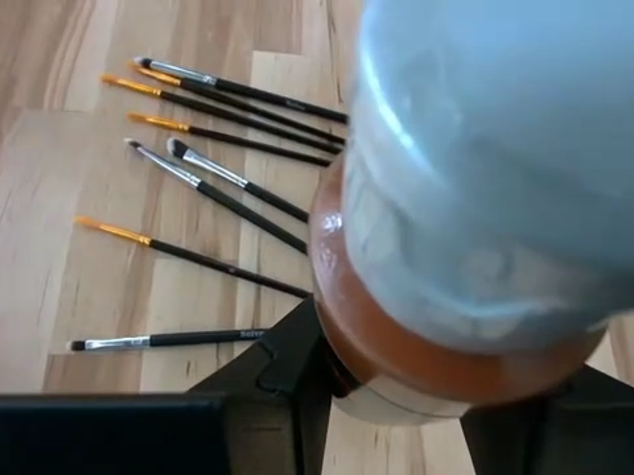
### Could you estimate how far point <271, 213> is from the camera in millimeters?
Approx. 252 mm

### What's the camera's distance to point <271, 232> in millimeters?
Approx. 247 mm

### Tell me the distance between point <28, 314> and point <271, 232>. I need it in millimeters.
Approx. 127 mm

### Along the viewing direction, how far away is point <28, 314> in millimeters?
Approx. 223 mm

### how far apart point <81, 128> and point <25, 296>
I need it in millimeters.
Approx. 99 mm

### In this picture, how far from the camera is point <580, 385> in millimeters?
Approx. 58 mm

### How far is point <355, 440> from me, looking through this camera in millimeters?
Approx. 217 mm

